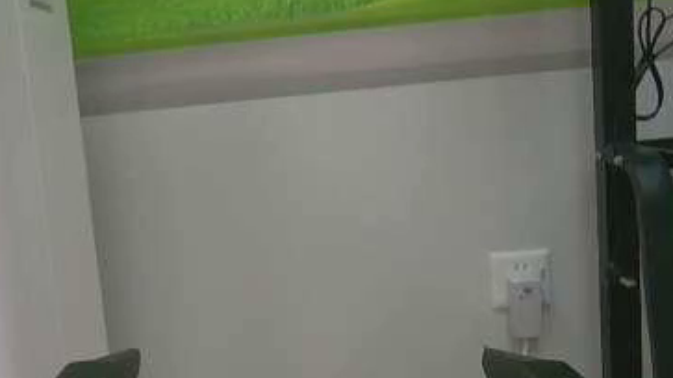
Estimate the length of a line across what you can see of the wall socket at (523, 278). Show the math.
True size ≈ 8.0 cm
Endpoints: (492, 280), (550, 277)
Size in pixels = √((550 − 492)² + (280 − 277)²) = 58 px
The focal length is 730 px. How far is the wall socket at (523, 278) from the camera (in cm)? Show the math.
Distance from the camera = focal length × true size ÷ size in pixels = 730 × 8.0 ÷ 58 = 100.7 cm
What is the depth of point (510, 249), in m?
1.05
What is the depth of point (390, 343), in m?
1.08
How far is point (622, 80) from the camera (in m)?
0.89
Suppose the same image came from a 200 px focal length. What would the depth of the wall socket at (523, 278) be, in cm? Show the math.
Distance from the camera = focal length × true size ÷ size in pixels = 200 × 8.0 ÷ 58 = 27.6 cm
